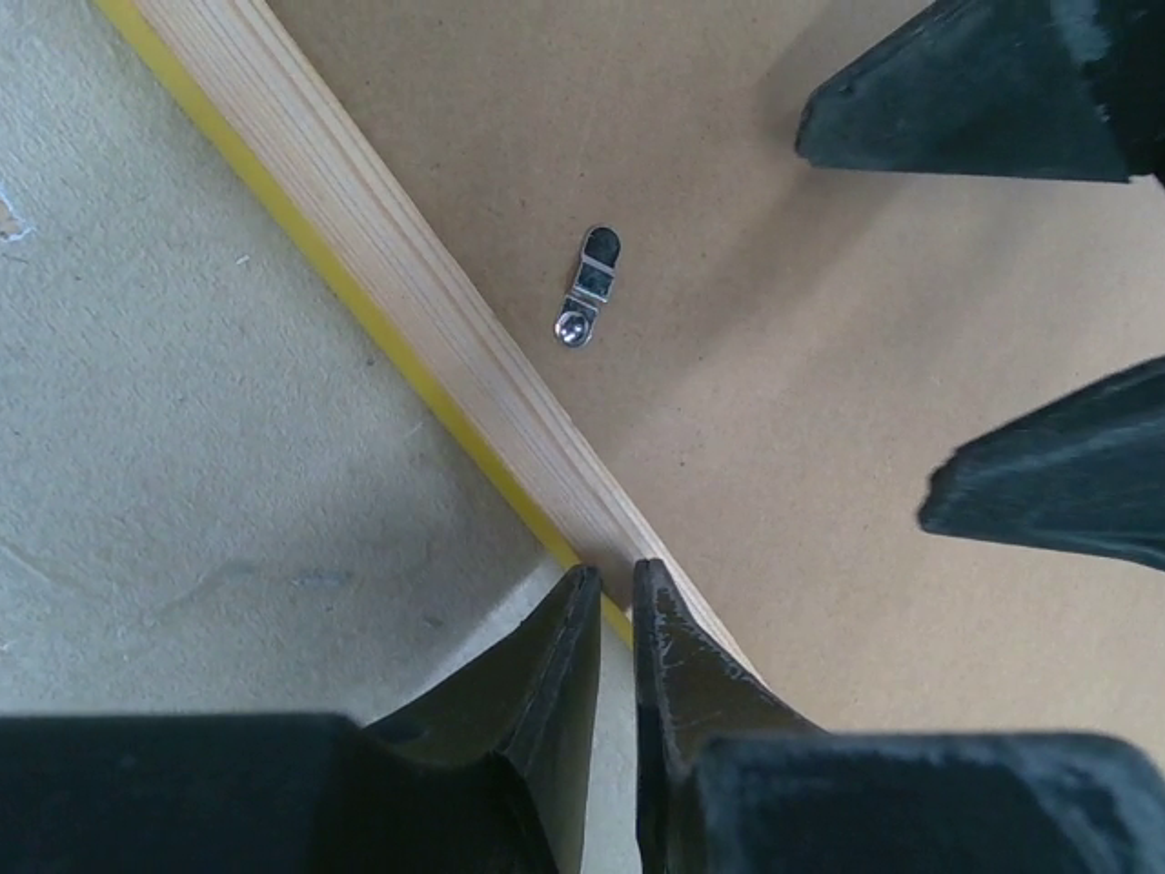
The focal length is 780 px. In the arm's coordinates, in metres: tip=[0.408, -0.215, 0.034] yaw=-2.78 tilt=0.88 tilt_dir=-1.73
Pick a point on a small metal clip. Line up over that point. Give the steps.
Small metal clip: at (587, 299)
Where the gripper would land: (573, 554)
Gap right in the image ≈ 0.001 m
Gap up in the image ≈ 0.053 m
Image right, in the arm's axes = (cos(yaw), sin(yaw)) = (cos(-2.78), sin(-2.78)) = (-0.935, -0.354)
Image up, in the arm's axes = (-sin(yaw), cos(yaw)) = (0.354, -0.935)
Move = gap right × image right + gap up × image up = 0.001 × (-0.935, -0.354) + 0.053 × (0.354, -0.935) = (0.018, -0.050) m
Goal = tip + move = (0.408, -0.215) + (0.018, -0.050) = (0.426, -0.265) m
Length of the move = √(0.018² + (-0.050)²) = 0.053 m
Lined up already (within 0.02 m)? 0.053 ≥ 0.02, so no
